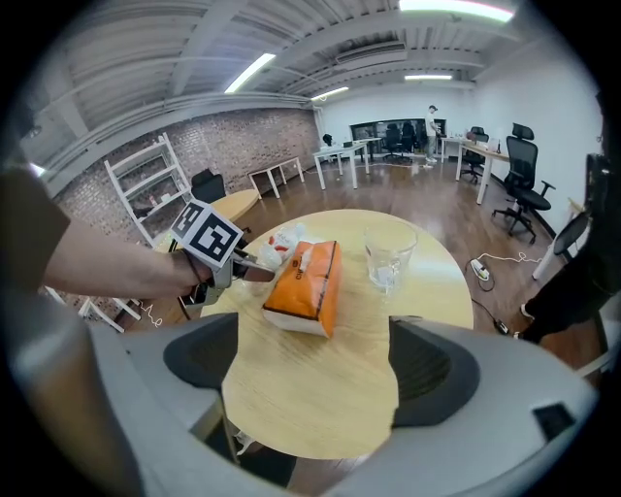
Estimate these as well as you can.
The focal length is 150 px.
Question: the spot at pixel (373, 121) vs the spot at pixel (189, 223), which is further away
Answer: spot at pixel (373, 121)

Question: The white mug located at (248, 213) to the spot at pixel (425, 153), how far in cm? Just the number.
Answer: White mug not found

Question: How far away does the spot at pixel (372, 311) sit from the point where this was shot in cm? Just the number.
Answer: 21.4

